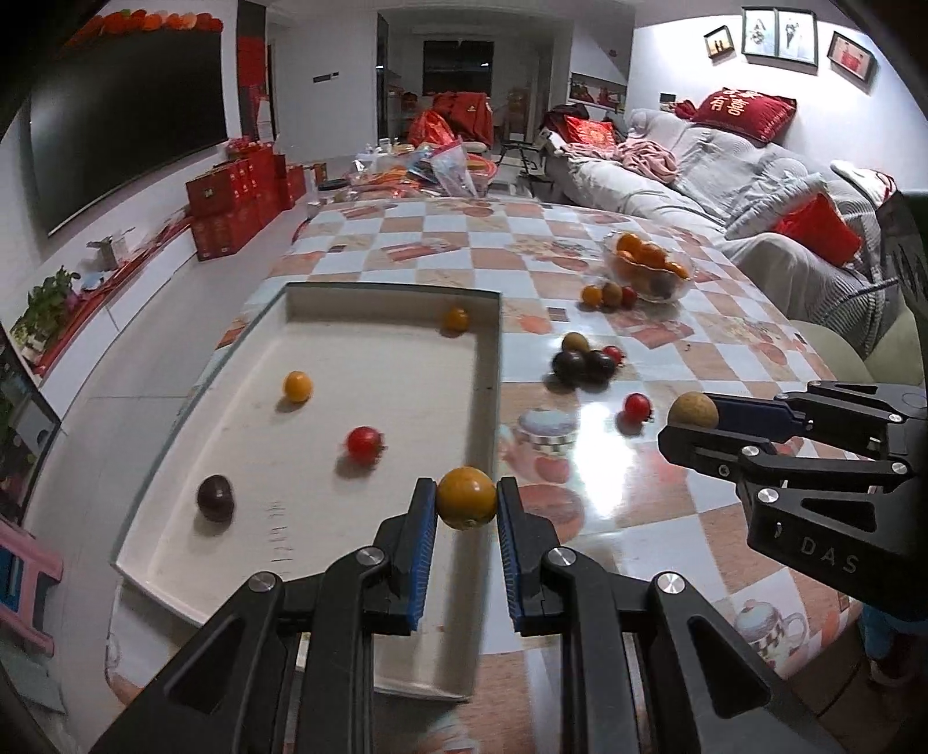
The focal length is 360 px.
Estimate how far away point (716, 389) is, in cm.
28.1
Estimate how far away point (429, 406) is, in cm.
24.8
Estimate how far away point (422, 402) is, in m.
0.251
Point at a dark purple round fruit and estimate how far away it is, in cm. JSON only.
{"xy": [215, 497], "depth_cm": 16.1}
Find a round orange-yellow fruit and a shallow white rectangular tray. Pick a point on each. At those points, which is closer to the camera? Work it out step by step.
Round orange-yellow fruit: pixel (467, 497), depth ≈ 11.1 cm
Shallow white rectangular tray: pixel (302, 557), depth ≈ 16.5 cm
Depths: 11.1 < 16.5
Closer to the camera: round orange-yellow fruit
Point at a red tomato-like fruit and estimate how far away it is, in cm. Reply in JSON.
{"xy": [364, 444], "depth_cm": 19.9}
